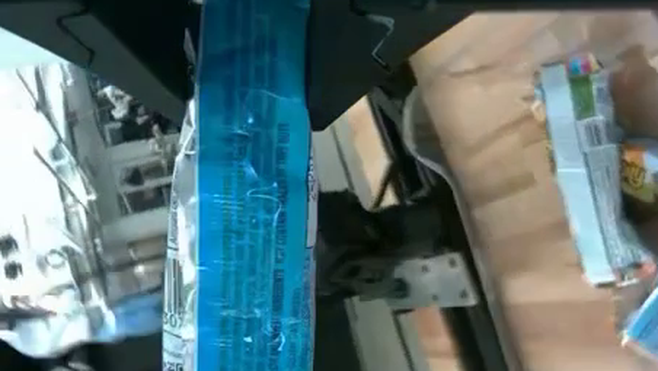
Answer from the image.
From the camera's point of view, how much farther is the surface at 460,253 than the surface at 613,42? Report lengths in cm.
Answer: About 16.2 centimeters.
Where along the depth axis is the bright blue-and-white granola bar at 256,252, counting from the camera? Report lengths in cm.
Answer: About 9.5 centimeters.
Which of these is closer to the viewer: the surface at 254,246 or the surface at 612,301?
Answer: The surface at 254,246.
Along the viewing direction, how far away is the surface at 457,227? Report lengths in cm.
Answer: About 45.2 centimeters.
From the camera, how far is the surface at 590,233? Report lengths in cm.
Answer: About 27.5 centimeters.
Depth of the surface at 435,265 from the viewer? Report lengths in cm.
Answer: About 45.8 centimeters.
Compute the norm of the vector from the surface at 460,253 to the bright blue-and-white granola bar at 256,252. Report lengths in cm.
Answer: About 38.0 centimeters.
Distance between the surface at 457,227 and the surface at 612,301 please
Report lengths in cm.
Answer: About 14.9 centimeters.
